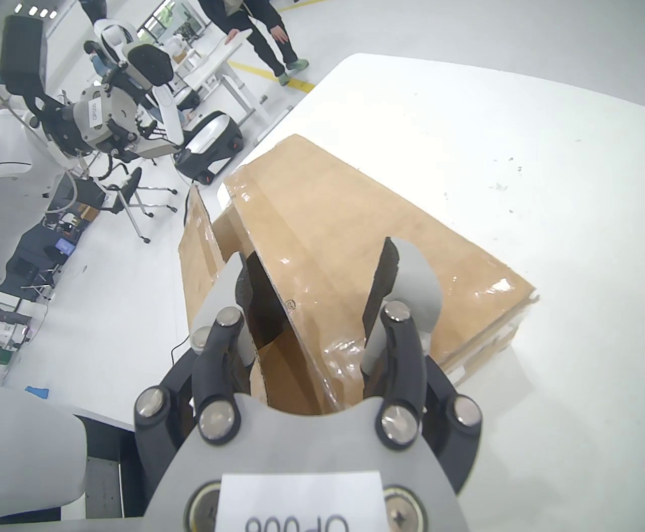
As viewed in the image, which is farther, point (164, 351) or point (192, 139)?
point (192, 139)

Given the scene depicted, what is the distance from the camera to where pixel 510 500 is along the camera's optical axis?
18.0 centimetres

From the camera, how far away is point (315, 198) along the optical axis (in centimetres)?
21.3

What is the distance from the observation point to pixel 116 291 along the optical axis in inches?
94.58

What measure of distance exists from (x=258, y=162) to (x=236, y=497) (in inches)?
11.80

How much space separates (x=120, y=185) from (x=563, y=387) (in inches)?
123.17

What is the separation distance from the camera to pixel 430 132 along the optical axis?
1.292 feet

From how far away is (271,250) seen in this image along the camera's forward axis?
0.653 ft

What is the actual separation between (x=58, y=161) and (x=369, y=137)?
0.483m

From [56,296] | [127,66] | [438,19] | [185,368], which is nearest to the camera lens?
[185,368]

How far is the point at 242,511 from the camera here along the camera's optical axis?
0.042 m

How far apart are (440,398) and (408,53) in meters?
2.138

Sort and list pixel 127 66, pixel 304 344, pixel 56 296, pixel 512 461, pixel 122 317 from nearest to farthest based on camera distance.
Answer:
pixel 304 344
pixel 512 461
pixel 127 66
pixel 122 317
pixel 56 296

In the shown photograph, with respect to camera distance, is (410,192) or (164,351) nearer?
(410,192)

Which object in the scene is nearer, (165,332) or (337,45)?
(165,332)

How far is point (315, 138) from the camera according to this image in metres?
0.587

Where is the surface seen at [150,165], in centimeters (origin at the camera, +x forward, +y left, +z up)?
(367.5, 249.2, 141.2)

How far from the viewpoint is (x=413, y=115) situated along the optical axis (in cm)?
43.3

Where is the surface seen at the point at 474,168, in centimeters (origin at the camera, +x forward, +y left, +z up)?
(32.2, -22.8, 12.3)

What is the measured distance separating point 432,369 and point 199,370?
0.074 metres

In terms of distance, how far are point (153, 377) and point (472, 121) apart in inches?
78.21

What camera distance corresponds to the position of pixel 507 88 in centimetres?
34.2

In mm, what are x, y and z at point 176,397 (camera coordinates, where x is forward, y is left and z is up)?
(72, 41, -43)
